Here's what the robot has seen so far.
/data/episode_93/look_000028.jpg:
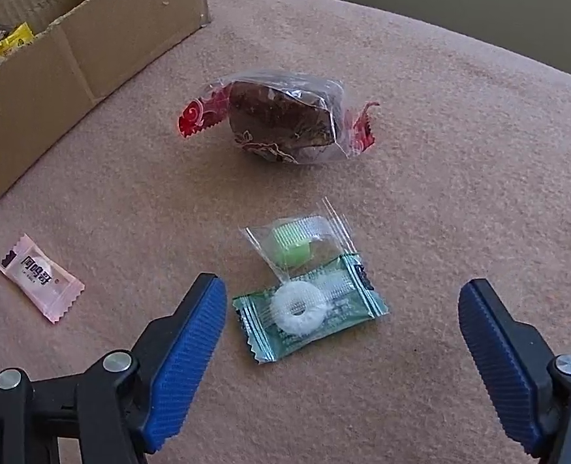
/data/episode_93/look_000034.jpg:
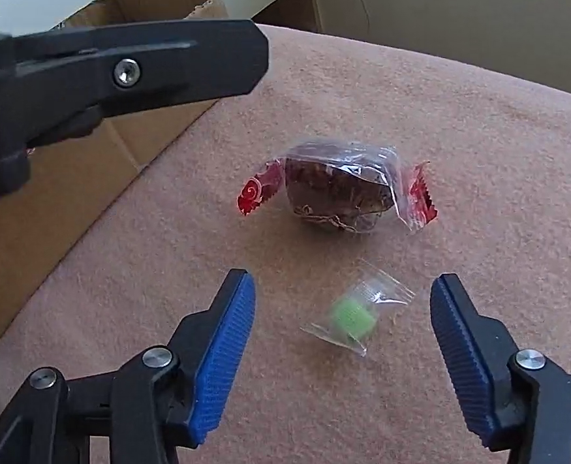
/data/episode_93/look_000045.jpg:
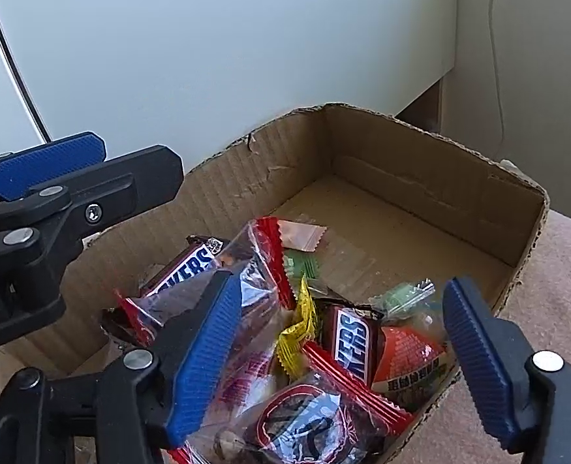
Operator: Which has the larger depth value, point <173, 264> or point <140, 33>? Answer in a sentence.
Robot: Point <140, 33> is more distant.
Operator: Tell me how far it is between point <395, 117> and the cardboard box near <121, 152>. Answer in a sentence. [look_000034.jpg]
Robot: It comes to 15.0 centimeters.
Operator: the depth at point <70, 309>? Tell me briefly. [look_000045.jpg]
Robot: About 20.0 centimeters from the camera.
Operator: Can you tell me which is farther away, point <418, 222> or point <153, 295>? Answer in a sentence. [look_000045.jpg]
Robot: Point <418, 222> is farther.
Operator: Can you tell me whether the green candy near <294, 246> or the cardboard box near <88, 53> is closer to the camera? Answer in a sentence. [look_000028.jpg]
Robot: The green candy is closer.
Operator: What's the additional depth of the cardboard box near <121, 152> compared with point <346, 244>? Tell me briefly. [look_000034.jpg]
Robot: 3.5 centimeters.
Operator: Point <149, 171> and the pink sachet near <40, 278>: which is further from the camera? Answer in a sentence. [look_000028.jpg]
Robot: Point <149, 171> is further away.
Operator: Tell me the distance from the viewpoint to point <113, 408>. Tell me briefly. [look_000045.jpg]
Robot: Roughly 6.6 centimeters.
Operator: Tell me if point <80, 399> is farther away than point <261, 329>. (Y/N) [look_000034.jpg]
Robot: N.
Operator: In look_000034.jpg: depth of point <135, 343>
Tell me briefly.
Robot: Around 16.6 centimeters.
